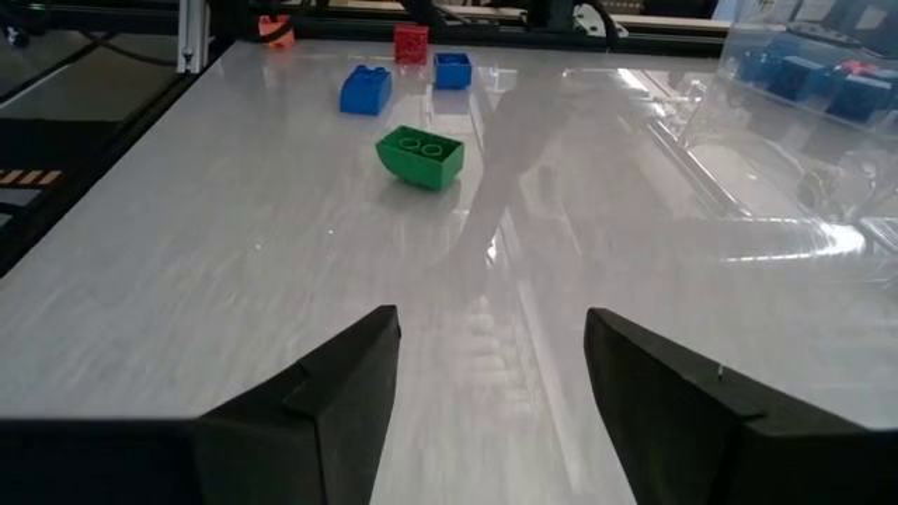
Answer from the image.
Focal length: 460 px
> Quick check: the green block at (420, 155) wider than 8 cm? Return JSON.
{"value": false}
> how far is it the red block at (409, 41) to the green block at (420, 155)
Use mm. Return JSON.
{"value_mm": 227}
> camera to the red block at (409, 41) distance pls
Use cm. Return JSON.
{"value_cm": 45.1}
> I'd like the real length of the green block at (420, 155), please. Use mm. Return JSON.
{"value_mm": 55}
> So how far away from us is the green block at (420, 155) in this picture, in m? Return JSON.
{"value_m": 0.280}
